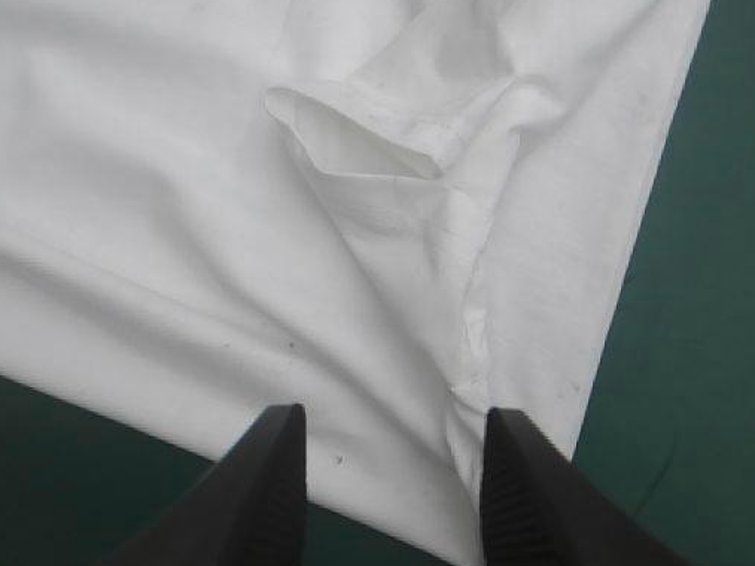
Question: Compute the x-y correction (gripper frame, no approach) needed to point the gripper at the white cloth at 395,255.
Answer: 0.2 centimeters right; 2.5 centimeters down

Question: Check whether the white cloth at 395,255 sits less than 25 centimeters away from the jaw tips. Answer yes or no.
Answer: Yes

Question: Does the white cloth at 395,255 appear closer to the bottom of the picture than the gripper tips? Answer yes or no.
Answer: No

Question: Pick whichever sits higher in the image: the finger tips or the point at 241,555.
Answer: The finger tips

